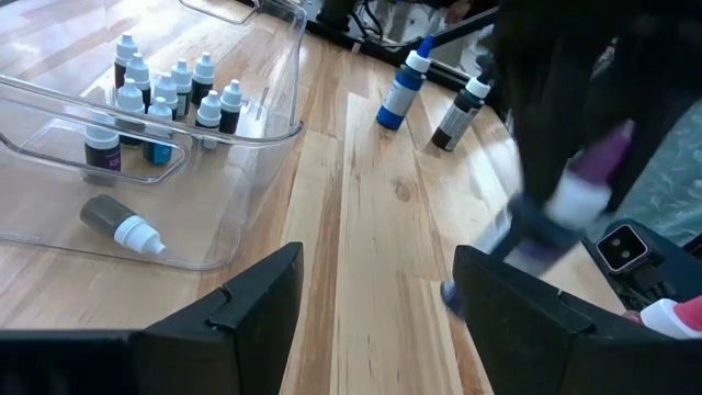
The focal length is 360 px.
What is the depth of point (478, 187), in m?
0.441
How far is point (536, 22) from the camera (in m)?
0.132
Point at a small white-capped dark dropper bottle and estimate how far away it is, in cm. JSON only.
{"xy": [230, 99], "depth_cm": 29.6}
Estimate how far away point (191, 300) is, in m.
0.199
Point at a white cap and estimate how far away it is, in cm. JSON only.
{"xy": [137, 236], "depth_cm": 19.5}
